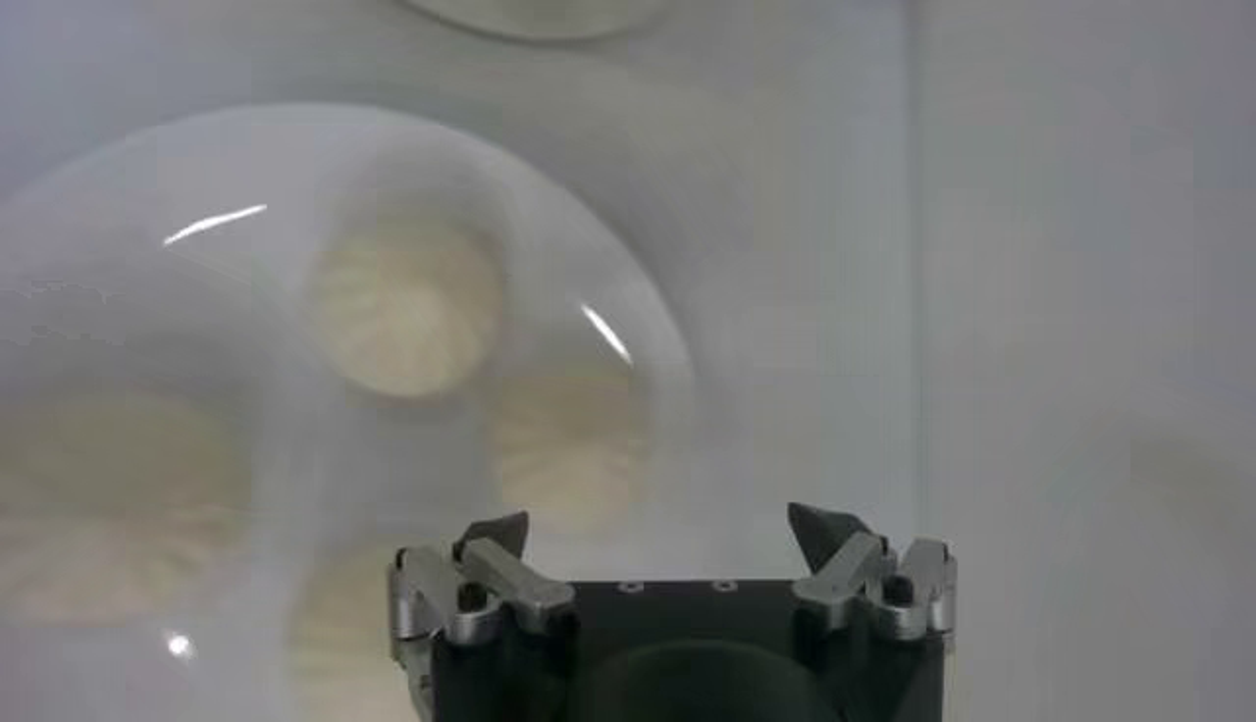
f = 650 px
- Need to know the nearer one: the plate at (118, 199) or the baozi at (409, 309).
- The plate
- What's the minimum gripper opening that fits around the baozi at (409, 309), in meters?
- 0.079 meters
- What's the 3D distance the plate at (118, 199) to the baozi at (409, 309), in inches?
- 4.2 inches
